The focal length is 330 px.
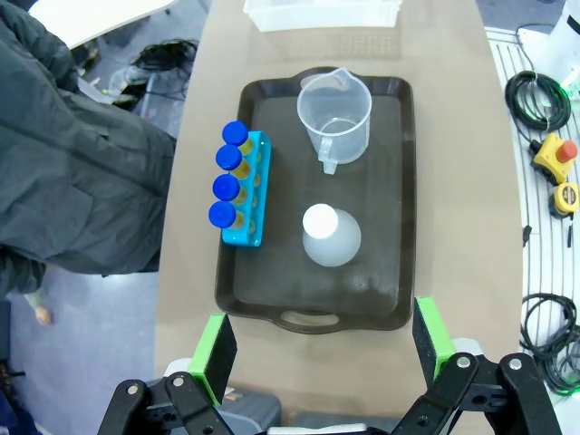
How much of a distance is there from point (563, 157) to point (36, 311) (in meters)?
2.517

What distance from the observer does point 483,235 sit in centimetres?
43.9

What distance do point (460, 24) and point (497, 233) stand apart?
41.1 centimetres

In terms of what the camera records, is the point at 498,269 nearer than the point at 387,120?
Yes

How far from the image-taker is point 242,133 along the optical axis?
42.2cm

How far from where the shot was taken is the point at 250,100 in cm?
54.5

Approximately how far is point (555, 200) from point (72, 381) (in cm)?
242.4

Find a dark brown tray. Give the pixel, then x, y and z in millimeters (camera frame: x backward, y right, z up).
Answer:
(399, 273), at (-454, 154, -73)

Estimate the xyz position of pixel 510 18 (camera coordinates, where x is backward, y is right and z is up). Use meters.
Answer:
(-1.335, 1.269, 1.186)

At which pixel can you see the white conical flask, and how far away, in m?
(330, 236), 0.356 m

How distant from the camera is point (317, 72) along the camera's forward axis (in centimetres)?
50.7

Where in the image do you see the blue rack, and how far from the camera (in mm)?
(250, 189), 463 mm

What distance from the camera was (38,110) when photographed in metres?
0.369

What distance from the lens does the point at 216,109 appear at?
576 mm

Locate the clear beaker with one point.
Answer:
(333, 115)

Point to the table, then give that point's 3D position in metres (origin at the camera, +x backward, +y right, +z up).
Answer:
[452, 180], at (-0.464, 0.247, 0.065)

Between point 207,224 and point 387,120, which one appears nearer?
point 387,120

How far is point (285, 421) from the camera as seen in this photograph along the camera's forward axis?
0.449 m

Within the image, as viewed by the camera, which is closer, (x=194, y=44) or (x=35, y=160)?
(x=35, y=160)

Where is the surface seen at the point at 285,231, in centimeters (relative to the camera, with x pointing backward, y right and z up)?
(-50.0, -0.9, -1.3)

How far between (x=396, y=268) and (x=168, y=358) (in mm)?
405

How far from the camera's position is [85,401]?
152.6 centimetres
